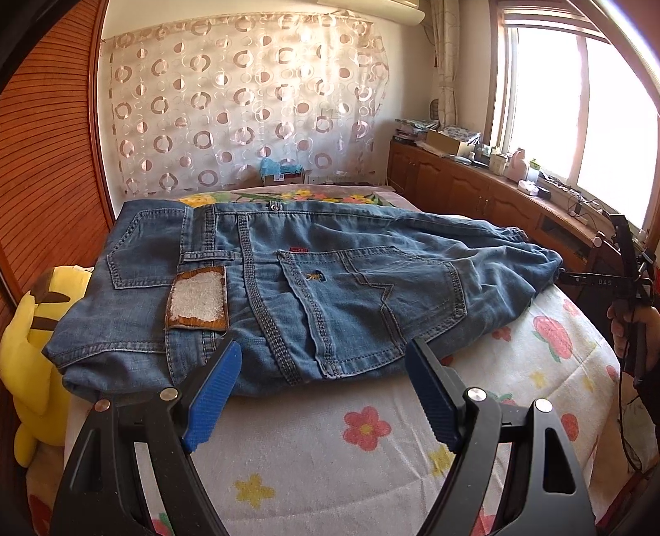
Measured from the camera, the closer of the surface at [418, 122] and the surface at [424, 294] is the surface at [424, 294].
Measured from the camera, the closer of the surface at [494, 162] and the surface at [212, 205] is the surface at [212, 205].
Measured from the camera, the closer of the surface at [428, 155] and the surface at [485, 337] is the surface at [485, 337].
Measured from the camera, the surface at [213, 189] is 1.82 meters away.
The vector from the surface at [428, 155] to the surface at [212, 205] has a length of 1.81 meters.
